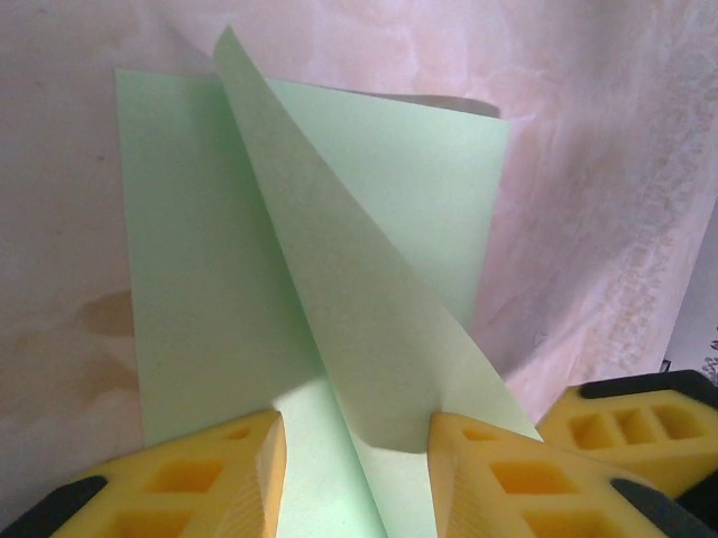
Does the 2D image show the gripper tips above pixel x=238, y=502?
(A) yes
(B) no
(A)
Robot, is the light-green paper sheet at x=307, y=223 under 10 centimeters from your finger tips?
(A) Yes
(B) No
(A)
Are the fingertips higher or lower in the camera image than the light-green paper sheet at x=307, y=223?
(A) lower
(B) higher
(A)
